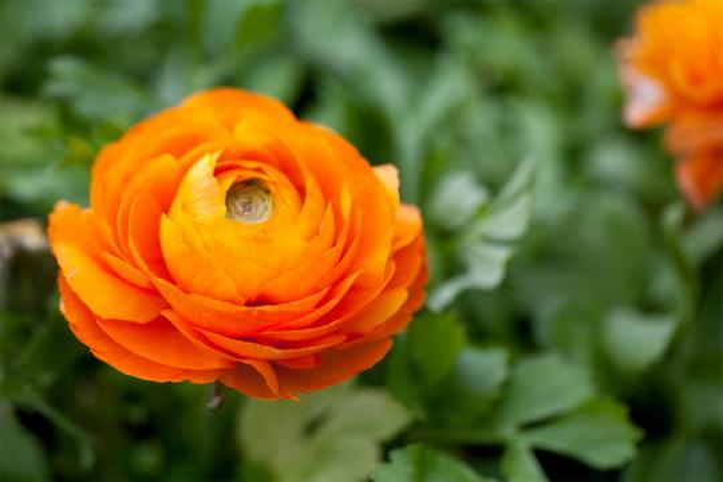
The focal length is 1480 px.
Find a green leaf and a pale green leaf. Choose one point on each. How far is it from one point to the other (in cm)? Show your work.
Green leaf: pixel (490, 240), depth ≈ 41.3 cm
Pale green leaf: pixel (544, 390), depth ≈ 40.1 cm
Gap in the image plane ≈ 4.3 cm
Depth gap = 41.3 − 40.1 = 1.2 cm
Straight-line distance = √(gap in the image plane² + depth gap²) = √(4.3² + 1.2²) = 4.5 cm
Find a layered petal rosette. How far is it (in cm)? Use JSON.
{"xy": [238, 252], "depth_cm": 32.0}
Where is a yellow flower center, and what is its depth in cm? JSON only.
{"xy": [249, 202], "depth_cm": 34.0}
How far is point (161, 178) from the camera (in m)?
0.337
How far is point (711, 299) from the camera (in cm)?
47.0
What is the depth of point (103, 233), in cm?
32.7
